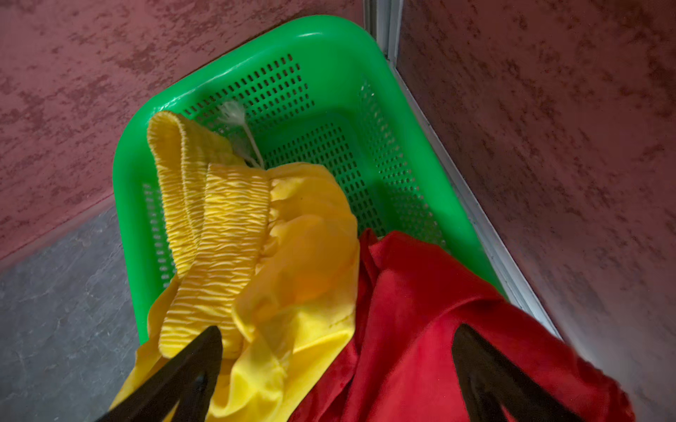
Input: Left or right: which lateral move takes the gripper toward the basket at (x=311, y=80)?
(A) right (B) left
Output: B
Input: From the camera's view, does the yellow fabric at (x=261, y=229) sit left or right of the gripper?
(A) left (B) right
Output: A
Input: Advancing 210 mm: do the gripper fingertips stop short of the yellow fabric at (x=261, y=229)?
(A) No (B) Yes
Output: A
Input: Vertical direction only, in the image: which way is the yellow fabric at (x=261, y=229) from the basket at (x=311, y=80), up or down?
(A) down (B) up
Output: A
